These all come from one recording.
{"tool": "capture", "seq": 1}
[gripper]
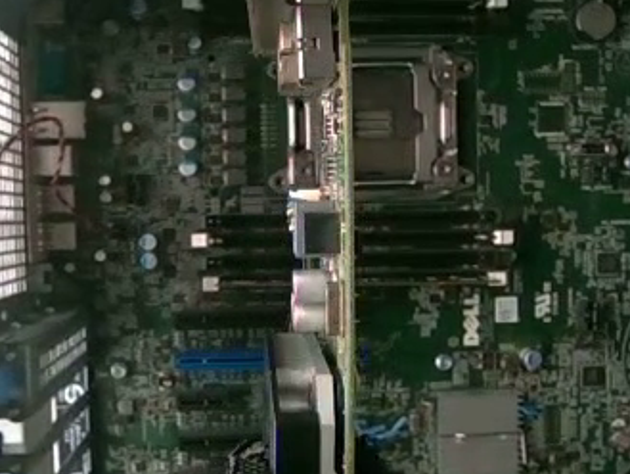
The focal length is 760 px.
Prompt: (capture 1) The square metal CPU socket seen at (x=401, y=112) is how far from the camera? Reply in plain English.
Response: I'd estimate 38.1 centimetres.

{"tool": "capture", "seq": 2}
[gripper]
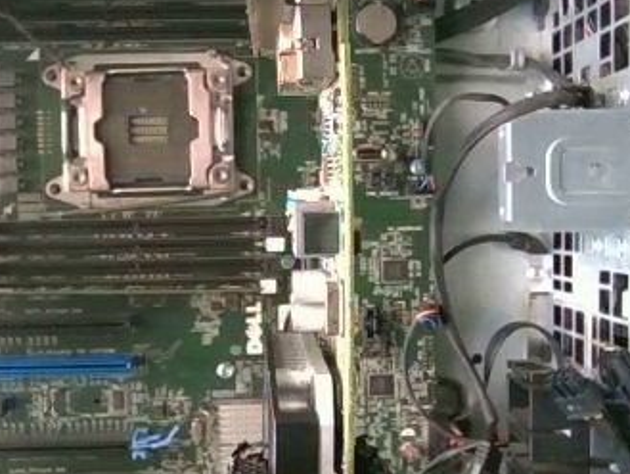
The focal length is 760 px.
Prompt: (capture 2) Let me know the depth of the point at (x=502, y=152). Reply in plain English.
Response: Close to 31.0 centimetres.

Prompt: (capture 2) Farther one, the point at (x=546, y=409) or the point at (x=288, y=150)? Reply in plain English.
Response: I'd go with the point at (x=288, y=150).

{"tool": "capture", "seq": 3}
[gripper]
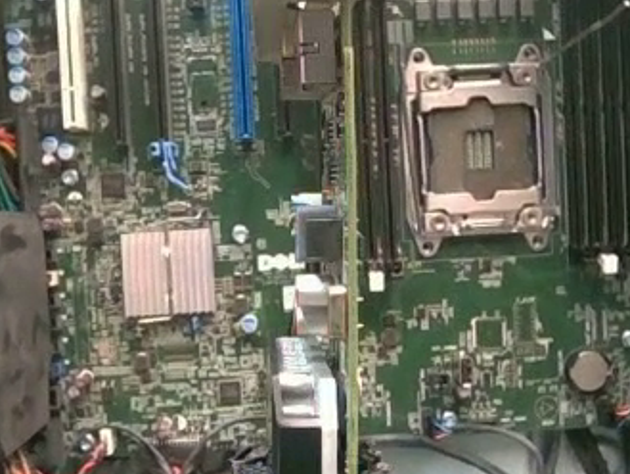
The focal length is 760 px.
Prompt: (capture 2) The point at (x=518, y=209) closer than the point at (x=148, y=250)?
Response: Yes.

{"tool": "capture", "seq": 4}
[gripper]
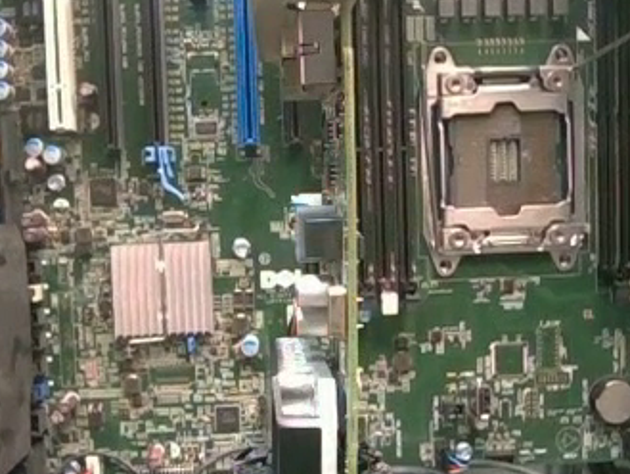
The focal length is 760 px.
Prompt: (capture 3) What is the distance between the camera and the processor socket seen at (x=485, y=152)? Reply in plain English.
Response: Depth: 38.1 centimetres.

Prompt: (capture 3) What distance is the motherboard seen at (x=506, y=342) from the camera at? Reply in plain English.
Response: Around 38.6 centimetres.

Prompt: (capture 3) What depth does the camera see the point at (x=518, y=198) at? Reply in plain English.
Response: About 38.2 centimetres from the camera.

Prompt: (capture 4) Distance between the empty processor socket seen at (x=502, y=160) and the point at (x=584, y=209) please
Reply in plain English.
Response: Around 4.5 centimetres.

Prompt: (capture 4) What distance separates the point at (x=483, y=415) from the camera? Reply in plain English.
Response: I'd say 34.4 centimetres.

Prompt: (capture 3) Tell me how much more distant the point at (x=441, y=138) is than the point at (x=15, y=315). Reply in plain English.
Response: 7.9 centimetres farther.

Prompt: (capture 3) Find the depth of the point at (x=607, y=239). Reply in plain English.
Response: 38.5 centimetres or so.

